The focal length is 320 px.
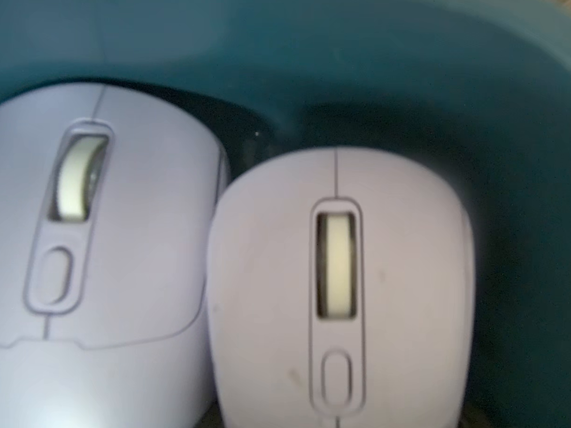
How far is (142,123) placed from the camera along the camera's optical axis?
3.15 inches

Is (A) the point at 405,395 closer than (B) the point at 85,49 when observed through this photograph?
Yes

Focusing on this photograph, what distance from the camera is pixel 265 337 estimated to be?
0.201 ft

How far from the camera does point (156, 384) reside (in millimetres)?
77

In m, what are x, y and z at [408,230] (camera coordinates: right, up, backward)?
(0.025, -0.003, -0.059)

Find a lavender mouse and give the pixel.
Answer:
(338,314)

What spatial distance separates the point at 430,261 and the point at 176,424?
0.224 feet

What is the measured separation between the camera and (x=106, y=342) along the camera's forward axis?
74 millimetres

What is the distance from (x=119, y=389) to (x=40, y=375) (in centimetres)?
1.4

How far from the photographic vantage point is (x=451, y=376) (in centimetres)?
5.5

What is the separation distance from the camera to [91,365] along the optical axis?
0.07 meters

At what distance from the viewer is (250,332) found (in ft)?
0.20

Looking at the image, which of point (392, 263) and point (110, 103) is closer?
point (392, 263)

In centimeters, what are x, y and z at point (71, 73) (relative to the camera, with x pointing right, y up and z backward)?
(-4.7, 3.0, -8.3)

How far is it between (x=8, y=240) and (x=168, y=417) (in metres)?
0.05

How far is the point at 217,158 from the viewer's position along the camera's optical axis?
0.08 meters
